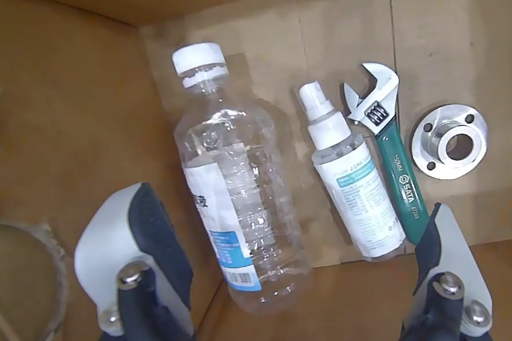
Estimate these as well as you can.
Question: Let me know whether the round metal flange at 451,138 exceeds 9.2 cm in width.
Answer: No

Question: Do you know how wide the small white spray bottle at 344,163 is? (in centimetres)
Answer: 3.6

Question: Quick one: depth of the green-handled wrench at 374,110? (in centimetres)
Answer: 19.6

